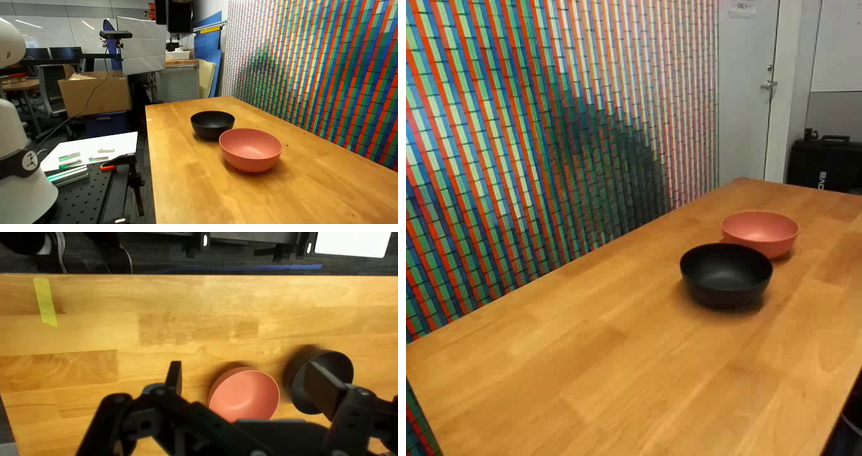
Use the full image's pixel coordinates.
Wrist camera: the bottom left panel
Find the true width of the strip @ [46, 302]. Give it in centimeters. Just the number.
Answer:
2.6
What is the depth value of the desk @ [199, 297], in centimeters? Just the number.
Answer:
48.0
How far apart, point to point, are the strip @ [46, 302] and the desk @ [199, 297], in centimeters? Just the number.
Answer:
28.9
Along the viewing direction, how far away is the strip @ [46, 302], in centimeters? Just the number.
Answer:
42.1
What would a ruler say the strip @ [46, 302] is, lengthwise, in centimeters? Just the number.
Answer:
8.7
